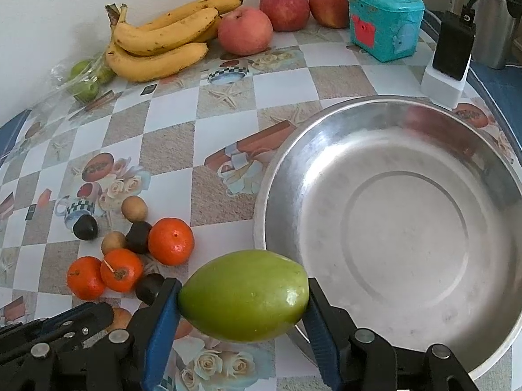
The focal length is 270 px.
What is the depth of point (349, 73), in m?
0.263
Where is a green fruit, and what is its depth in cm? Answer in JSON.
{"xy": [244, 296], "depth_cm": 9.3}
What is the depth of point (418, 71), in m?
0.246
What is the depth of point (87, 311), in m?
0.160
